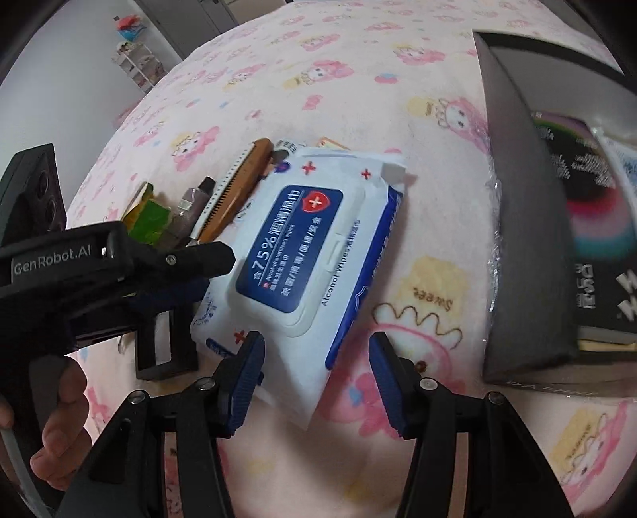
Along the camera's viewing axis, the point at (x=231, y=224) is 19 centimeters out.
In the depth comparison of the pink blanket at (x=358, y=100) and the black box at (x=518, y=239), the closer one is the black box.
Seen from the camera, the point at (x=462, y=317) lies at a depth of 11 centimeters.
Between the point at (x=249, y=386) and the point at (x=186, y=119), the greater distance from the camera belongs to the point at (x=186, y=119).
